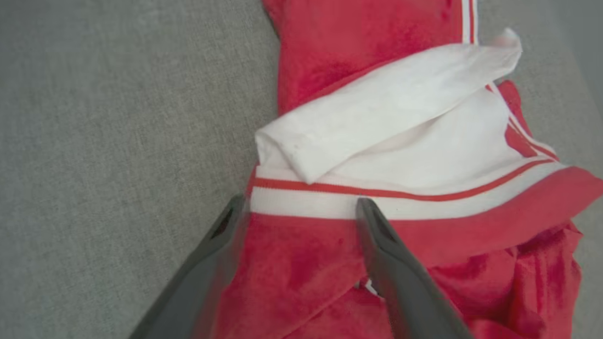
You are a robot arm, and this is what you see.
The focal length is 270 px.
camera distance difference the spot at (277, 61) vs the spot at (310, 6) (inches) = 1
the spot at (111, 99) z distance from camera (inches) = 6
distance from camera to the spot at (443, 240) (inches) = 5
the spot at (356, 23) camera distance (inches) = 5
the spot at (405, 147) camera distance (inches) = 5
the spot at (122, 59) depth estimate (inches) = 6
